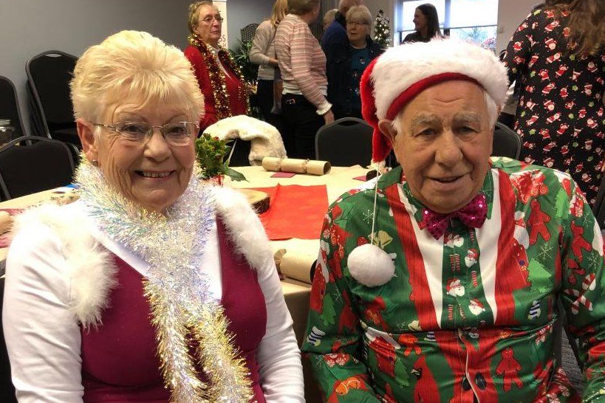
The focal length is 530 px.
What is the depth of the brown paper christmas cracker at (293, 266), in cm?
150.9
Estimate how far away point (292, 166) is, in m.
2.826
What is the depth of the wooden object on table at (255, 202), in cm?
210.0
